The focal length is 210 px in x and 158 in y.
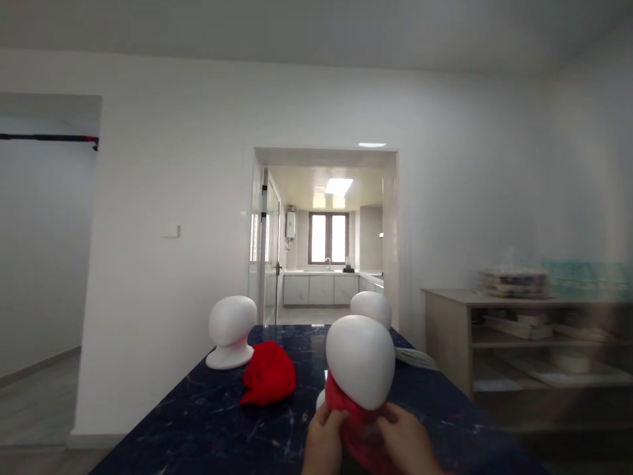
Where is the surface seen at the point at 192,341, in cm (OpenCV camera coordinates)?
(-62.8, 70.0, 103.0)

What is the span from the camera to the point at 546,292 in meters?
0.97

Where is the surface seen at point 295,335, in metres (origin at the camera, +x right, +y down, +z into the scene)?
(-0.102, 0.626, 0.974)

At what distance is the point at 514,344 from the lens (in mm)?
966

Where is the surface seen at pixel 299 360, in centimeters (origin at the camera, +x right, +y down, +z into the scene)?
(-6.1, 59.8, 73.7)

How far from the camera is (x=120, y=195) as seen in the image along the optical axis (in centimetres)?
114.5

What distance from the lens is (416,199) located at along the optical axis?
1707mm

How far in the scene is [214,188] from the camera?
1.17m

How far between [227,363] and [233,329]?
0.15 metres

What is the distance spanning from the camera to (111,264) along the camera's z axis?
1123 millimetres

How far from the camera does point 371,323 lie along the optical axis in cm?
49.6

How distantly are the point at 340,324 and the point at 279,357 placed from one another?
381 mm

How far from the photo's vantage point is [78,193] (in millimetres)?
1188

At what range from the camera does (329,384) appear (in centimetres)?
45.3

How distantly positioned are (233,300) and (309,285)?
11.817 feet
